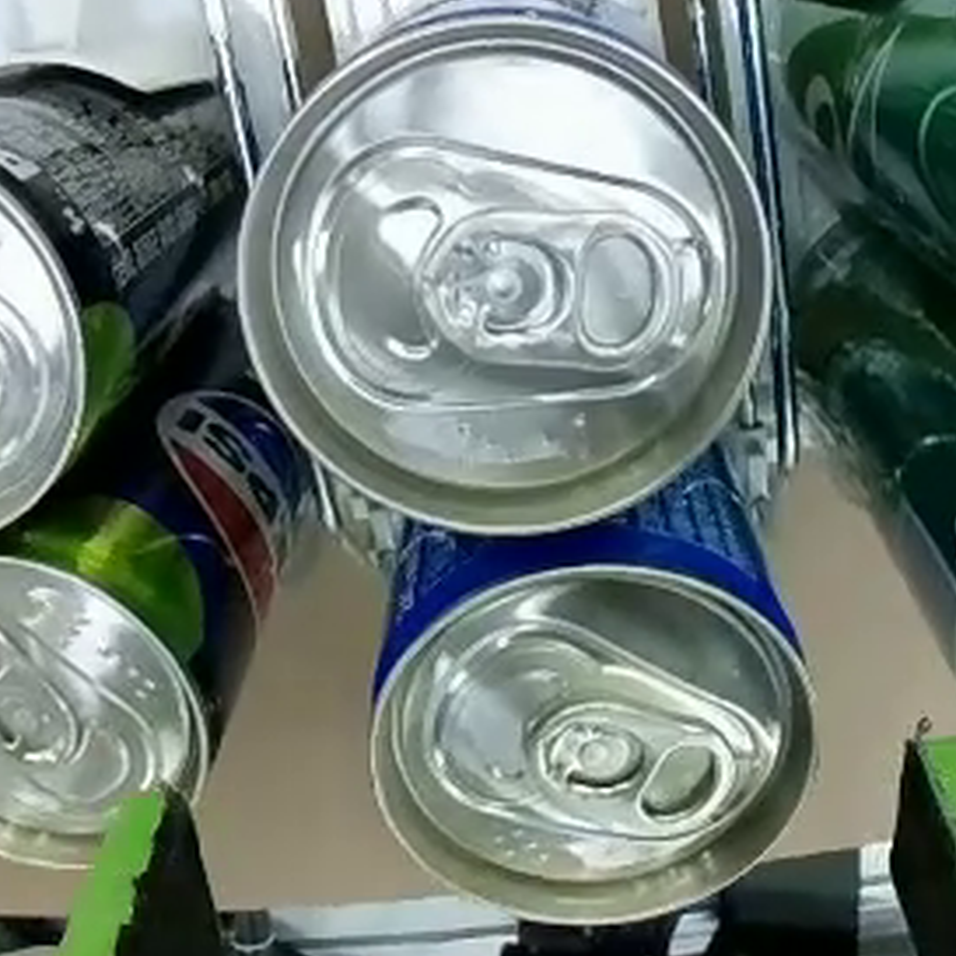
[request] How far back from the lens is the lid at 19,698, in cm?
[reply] 15.9 cm, roughly.
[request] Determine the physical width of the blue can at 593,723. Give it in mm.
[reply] About 49 mm, judging by the image.
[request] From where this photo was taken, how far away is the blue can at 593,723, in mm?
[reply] Roughly 136 mm.
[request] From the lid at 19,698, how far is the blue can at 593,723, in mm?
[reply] approx 77 mm
